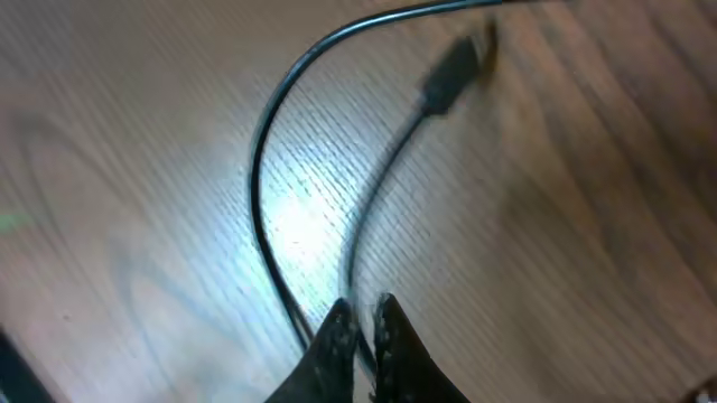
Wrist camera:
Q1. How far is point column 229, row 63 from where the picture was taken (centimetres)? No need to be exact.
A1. Around 18 centimeters.

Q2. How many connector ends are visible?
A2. There is one connector end visible.

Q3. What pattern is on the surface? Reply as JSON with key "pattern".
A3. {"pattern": "wood grain"}

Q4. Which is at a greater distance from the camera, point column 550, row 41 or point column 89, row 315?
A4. Point column 89, row 315.

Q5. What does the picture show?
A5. A black cable with a connector on its end lies on a shiny brown wooden surface, with dark gripper fingers at the bottom edge.

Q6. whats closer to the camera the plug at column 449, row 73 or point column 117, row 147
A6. The plug at column 449, row 73.

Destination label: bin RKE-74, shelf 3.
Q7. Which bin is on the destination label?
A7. The bin on the label is RKE-74.

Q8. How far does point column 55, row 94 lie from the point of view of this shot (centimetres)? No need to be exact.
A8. Around 22 centimeters.

